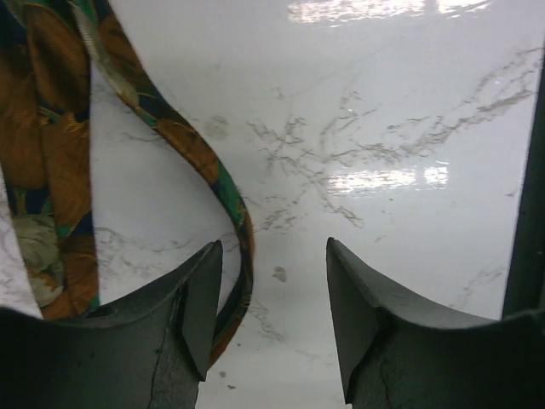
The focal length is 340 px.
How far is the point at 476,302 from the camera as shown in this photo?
209mm

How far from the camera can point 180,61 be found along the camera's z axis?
0.168 metres

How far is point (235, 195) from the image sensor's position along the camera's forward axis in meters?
0.181

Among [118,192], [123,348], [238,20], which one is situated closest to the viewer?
[123,348]

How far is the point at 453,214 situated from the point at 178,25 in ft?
0.590

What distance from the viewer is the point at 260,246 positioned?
0.198 meters

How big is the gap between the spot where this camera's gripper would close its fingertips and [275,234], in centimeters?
4.7

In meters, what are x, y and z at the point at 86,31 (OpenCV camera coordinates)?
(-0.087, -0.079, 0.151)

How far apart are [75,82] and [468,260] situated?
0.786 ft

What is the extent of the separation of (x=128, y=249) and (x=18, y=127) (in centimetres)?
8.3

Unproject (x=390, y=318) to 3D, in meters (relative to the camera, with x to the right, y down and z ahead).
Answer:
(0.023, 0.023, 0.068)

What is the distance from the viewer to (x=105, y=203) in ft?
0.626

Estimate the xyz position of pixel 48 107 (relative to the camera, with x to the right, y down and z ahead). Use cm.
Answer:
(-11.2, -4.8, 16.1)

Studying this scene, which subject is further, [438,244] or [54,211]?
[438,244]

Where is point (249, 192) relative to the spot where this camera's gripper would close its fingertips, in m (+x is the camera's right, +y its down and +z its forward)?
(-0.014, -0.026, 0.039)

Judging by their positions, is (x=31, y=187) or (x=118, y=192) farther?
(x=118, y=192)

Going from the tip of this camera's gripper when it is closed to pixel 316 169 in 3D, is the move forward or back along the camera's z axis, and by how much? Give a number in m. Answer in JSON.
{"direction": "forward", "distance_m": 0.035}

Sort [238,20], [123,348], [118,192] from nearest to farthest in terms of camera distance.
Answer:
[123,348], [238,20], [118,192]

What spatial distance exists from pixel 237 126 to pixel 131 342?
13.8cm

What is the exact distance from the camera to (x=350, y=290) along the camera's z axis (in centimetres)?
10.0

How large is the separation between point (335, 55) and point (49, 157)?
15.3 centimetres

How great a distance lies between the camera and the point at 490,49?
166 mm

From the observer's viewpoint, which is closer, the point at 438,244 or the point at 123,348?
the point at 123,348

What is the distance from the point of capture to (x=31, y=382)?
0.039m

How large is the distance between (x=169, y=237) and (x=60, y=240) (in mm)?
56

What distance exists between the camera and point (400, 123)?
6.97 inches

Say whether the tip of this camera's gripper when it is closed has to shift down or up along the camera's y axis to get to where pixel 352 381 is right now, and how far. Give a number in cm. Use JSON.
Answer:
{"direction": "down", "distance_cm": 3.3}
